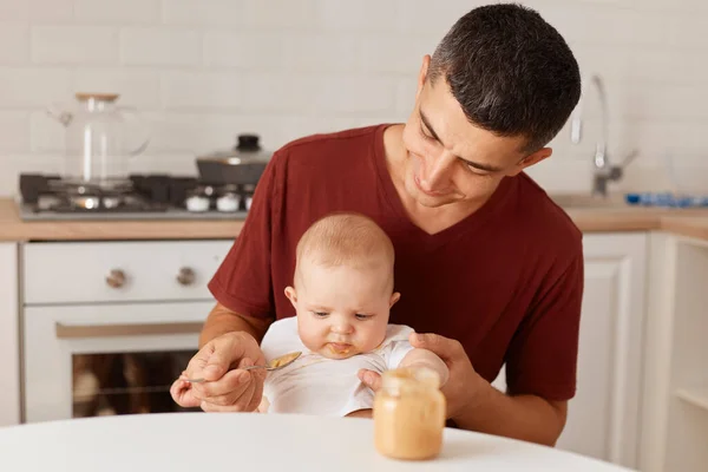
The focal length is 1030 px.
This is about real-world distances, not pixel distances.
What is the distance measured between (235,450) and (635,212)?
2.06 meters

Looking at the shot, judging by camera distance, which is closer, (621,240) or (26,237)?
(26,237)

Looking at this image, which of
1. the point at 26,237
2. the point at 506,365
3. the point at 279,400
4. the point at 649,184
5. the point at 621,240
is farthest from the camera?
the point at 649,184

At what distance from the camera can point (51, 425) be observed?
1292 mm

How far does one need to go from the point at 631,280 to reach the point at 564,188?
708 millimetres

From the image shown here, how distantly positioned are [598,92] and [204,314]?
1.67 metres

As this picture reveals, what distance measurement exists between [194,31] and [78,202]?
2.67ft

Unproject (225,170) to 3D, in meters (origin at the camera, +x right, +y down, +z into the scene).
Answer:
(-0.35, -0.18, 2.83)

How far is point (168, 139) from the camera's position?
3.20 metres

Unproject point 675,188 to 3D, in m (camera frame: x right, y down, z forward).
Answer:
(1.08, -0.16, 3.47)

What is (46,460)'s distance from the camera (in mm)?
1172

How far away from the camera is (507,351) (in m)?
1.96

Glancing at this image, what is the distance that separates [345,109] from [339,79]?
10cm

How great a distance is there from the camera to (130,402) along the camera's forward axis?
8.68 feet

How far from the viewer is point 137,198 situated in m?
2.84

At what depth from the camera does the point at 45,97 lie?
10.2 feet

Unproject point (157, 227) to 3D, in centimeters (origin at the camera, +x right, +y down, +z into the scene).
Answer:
(-49, -2, 254)

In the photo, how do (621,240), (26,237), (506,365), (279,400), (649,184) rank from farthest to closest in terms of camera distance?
(649,184) → (621,240) → (26,237) → (506,365) → (279,400)

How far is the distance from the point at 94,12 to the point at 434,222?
169cm

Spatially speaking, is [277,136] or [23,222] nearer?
[23,222]

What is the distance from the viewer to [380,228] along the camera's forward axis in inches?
70.6

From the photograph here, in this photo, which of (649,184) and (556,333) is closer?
(556,333)

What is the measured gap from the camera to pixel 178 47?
3.18 meters
